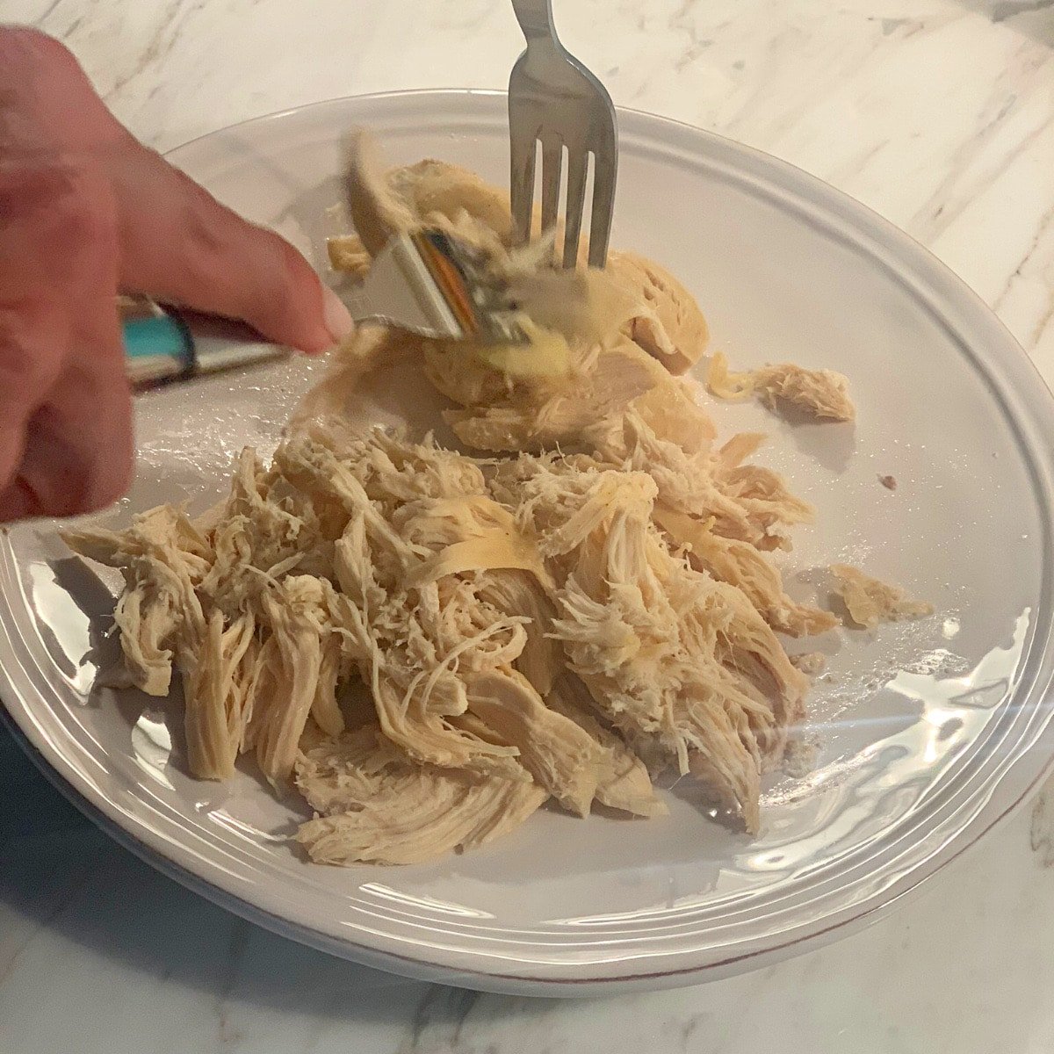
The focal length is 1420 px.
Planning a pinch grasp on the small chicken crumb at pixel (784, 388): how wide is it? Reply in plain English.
About 1.2 cm across.

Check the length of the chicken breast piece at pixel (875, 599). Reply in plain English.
I'd guess 2.4 cm.

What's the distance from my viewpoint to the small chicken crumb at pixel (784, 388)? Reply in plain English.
It's about 36.1 cm away.

